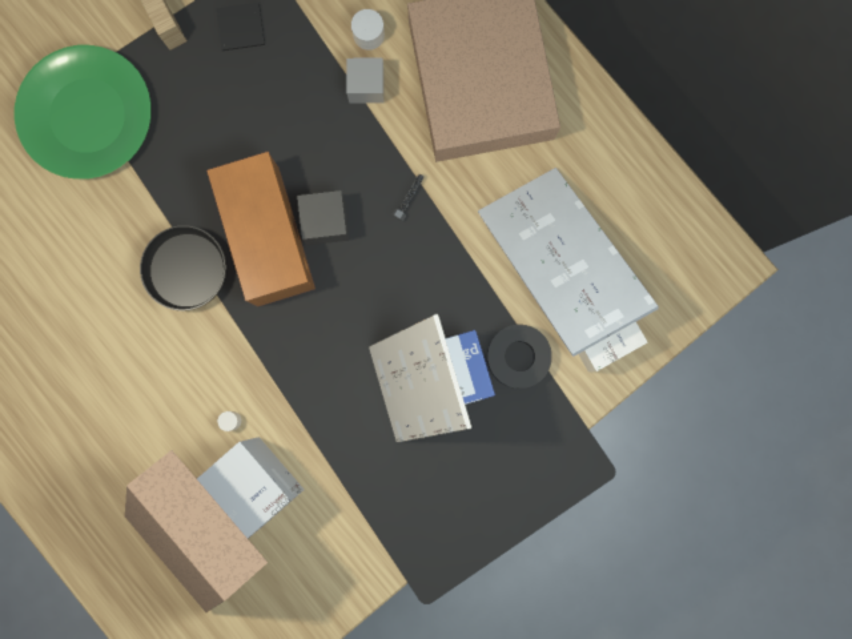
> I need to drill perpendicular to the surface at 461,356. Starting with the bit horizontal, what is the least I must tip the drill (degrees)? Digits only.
90
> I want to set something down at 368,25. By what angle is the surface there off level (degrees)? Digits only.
0
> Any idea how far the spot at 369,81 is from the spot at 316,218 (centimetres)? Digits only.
15.6
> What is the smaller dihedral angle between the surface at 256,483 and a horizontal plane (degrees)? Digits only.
0
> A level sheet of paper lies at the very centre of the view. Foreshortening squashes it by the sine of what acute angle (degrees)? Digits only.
86
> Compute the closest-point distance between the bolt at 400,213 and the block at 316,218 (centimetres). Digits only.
4.8
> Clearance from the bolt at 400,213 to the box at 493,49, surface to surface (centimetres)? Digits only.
2.1
